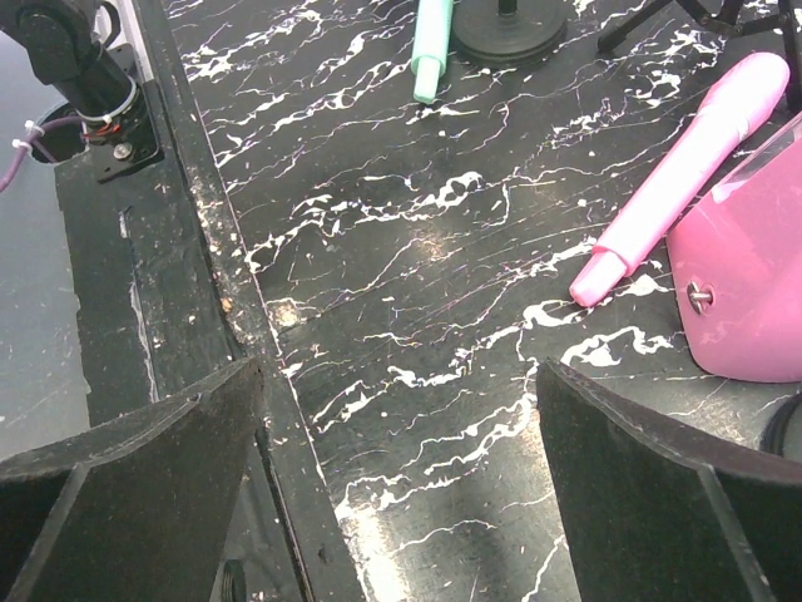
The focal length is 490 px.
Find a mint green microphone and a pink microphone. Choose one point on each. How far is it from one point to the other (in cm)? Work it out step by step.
Mint green microphone: at (432, 25), depth ≈ 44.6 cm
Pink microphone: at (744, 97), depth ≈ 34.3 cm
Difference across the image ≈ 24.0 cm
Depth difference = 44.6 - 34.3 = 10.3 cm
Distance = √(difference across the image² + depth difference²) = √(24.0² + 10.3²) = 26.1 cm
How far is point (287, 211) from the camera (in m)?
0.423
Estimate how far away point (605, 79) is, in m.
0.423
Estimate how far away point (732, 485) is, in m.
0.061
